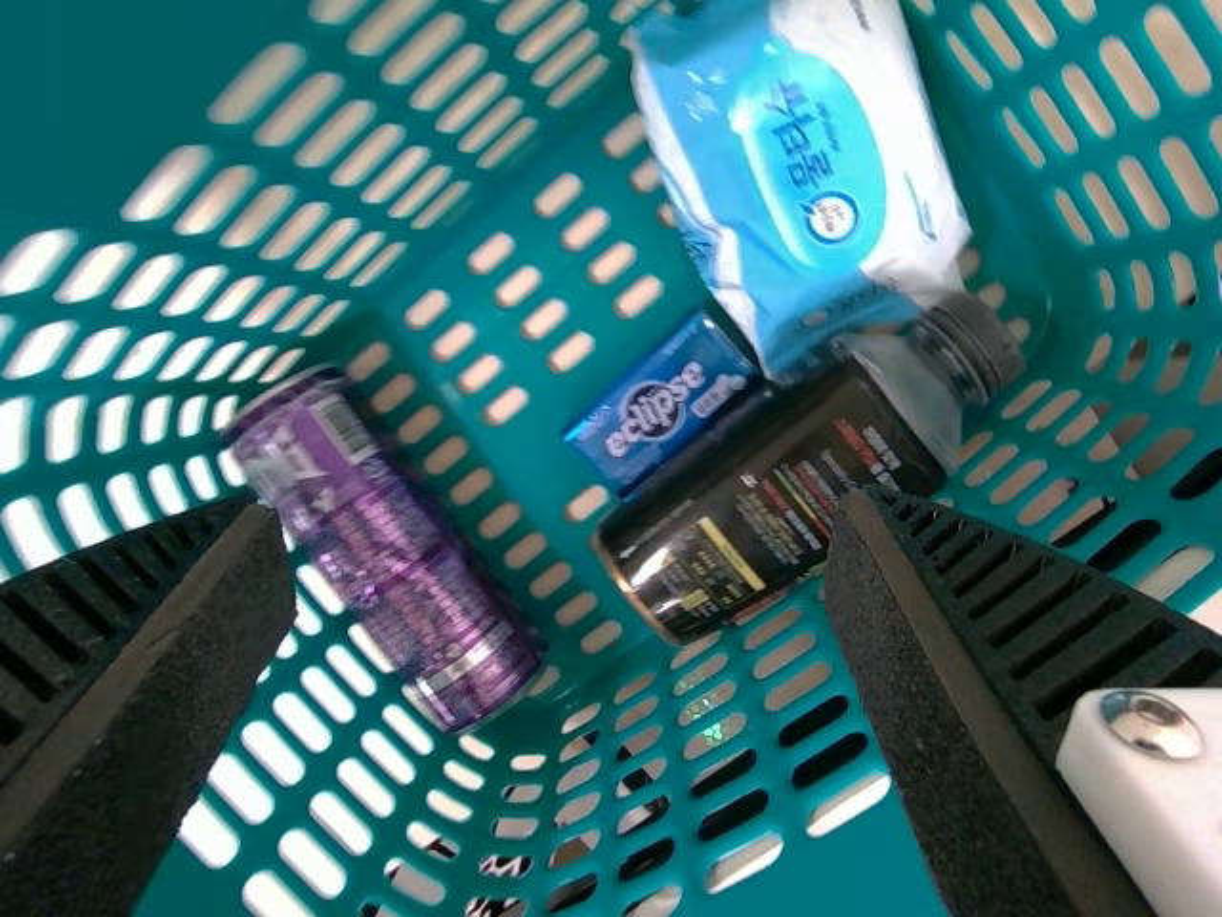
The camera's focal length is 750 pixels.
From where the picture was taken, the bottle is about 26.3 centimetres away.
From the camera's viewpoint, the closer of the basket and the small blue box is the basket.
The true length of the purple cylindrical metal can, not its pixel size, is 14.8 centimetres.
